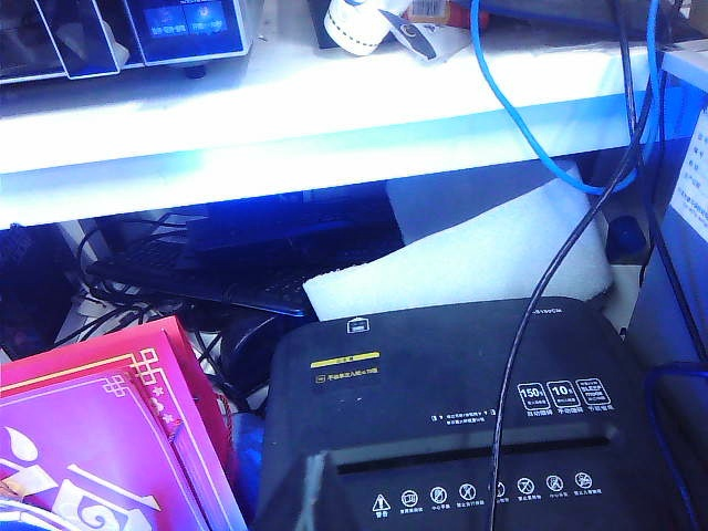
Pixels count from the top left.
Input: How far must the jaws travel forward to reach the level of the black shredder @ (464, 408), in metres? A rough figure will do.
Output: 0.24 m
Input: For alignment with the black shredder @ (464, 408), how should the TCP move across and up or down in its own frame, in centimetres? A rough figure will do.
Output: Right by 9 cm, then down by 24 cm
